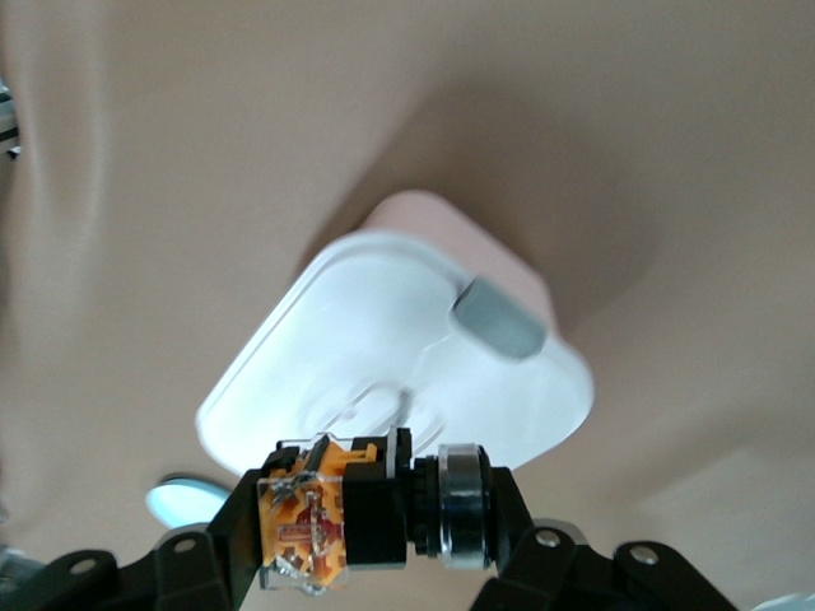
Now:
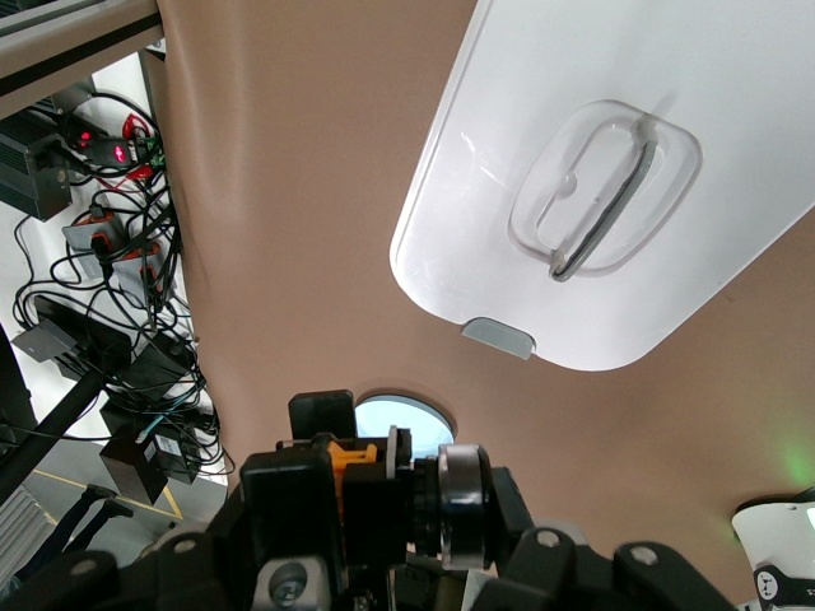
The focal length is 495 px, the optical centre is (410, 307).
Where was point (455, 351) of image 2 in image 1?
hidden
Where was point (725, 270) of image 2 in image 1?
hidden
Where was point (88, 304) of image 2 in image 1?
out of view
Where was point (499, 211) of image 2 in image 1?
[294, 416]
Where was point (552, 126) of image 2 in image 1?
[340, 376]
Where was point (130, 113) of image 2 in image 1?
out of view
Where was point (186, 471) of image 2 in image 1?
out of view
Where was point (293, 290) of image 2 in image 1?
[113, 375]
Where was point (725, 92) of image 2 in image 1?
[460, 393]
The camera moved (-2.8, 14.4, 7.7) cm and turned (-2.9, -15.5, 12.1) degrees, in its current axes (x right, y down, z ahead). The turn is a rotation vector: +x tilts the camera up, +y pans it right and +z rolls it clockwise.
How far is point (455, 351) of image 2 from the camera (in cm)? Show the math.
Match in image 1: hidden, so can't triangulate
Depth ≈ 69.4 cm
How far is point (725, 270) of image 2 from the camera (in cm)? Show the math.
Match in image 1: hidden, so can't triangulate
Depth ≈ 33.9 cm
